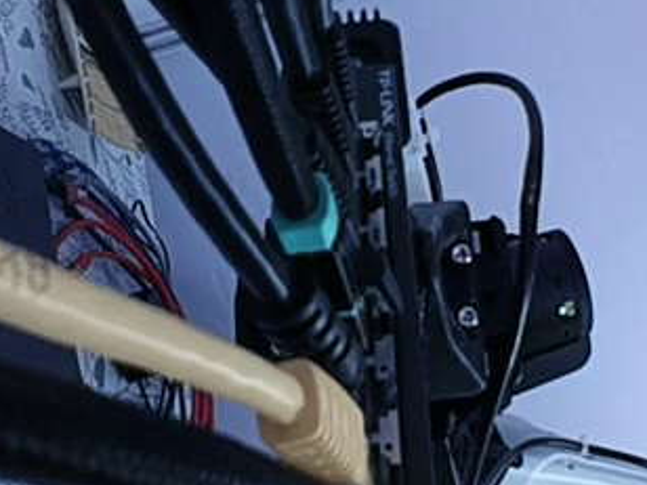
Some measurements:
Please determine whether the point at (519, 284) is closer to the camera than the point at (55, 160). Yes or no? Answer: yes
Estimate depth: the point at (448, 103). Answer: 823 millimeters
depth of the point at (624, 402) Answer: 724 millimeters
